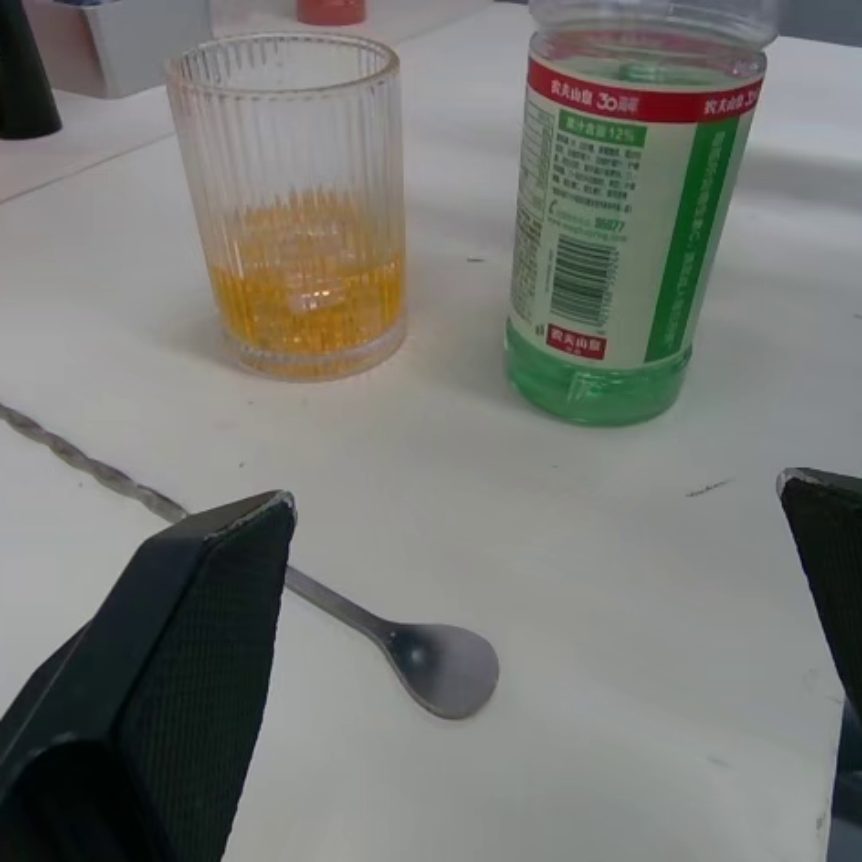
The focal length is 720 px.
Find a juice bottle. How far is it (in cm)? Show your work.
Location: (634, 199)
Opposite edges: (518, 200), (723, 219)
Span in pixels = √((723 - 518)² + (219 - 200)²) = 206 px
Physical span ≈ 5.7 cm
Depth = focal length × physical span / span in pixels = 720 × 5.7 / 206 = 19.9 cm
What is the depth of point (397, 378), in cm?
25.0
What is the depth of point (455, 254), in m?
0.318
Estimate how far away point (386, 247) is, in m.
0.234
